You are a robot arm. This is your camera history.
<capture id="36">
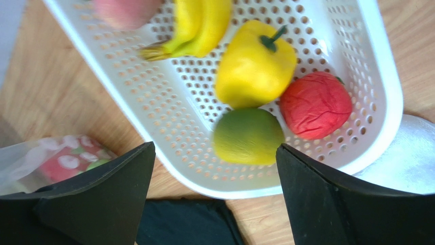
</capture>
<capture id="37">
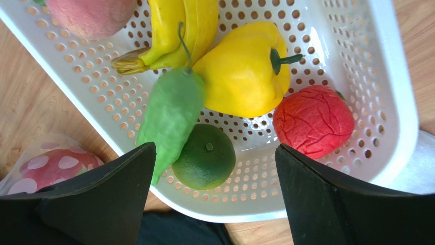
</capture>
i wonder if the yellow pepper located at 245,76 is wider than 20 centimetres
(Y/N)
N
